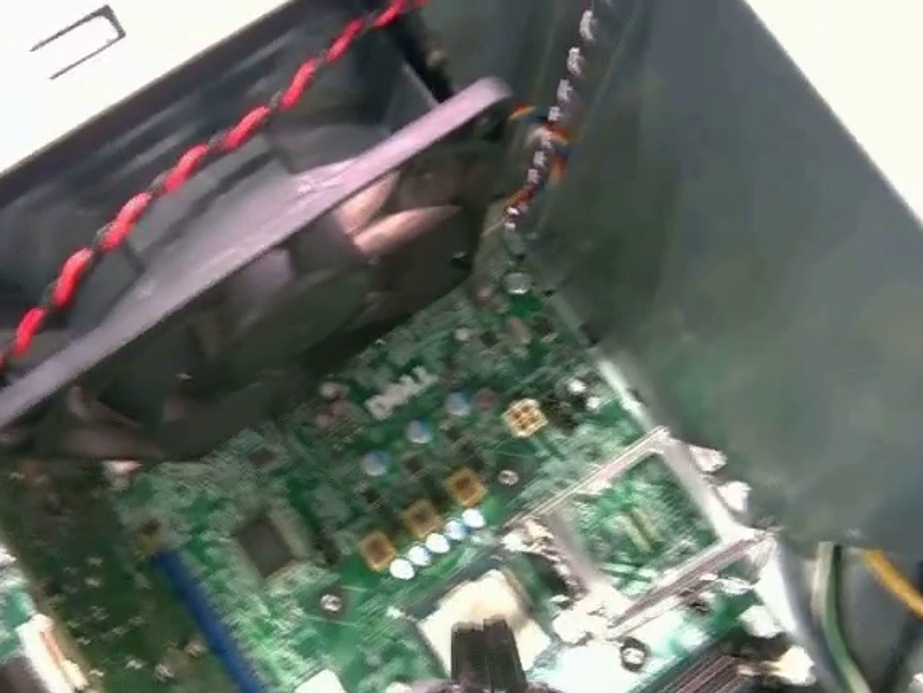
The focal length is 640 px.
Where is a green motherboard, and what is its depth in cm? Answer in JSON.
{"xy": [374, 519], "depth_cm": 22.3}
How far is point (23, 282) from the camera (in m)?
0.088
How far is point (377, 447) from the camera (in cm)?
22.7
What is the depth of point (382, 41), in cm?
9.3
